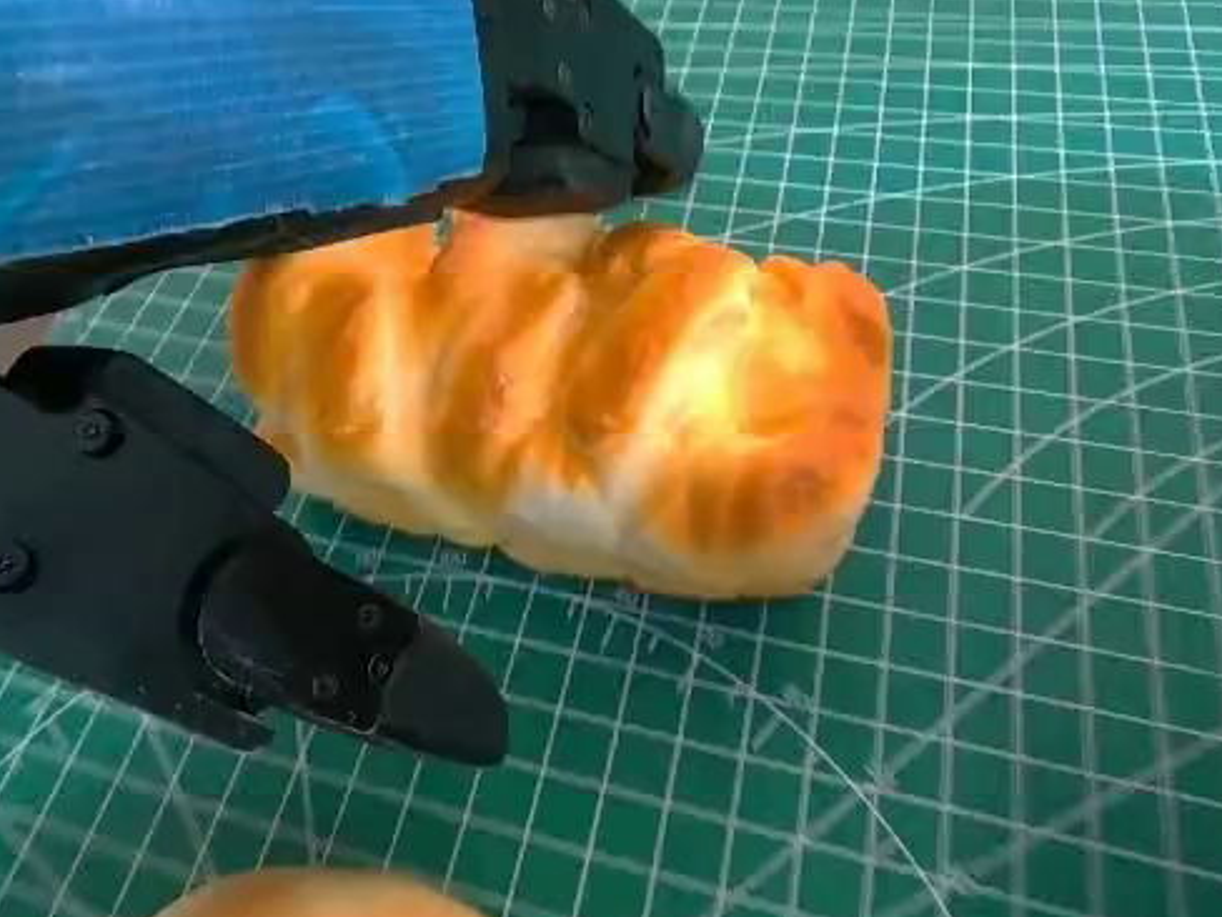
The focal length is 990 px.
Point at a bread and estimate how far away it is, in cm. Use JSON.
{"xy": [639, 404], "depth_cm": 13.9}
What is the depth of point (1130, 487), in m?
0.164
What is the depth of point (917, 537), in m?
0.165
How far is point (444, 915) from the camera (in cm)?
11.8
